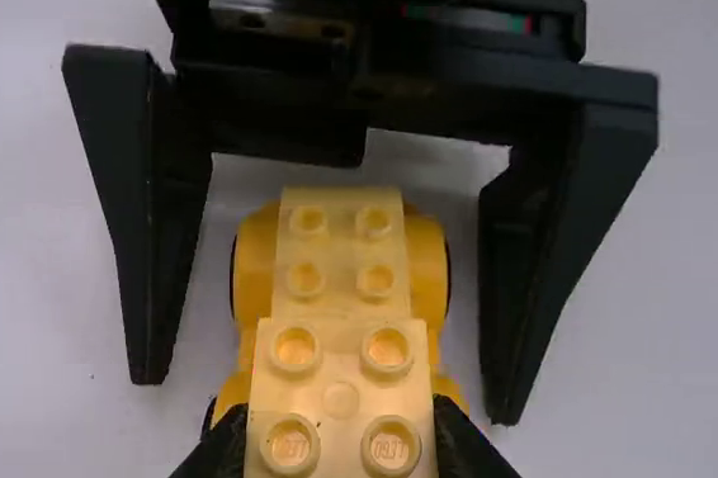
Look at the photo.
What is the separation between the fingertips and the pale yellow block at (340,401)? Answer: Roughly 0.5 inches.
